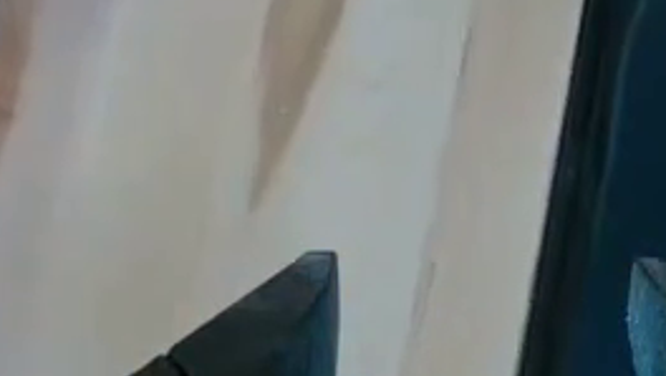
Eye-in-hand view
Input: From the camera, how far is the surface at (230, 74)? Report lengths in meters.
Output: It's 0.316 meters away.
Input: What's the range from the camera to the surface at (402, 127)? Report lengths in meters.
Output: Estimated at 0.331 meters.
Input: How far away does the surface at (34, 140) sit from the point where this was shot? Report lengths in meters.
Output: It's about 0.300 meters away.
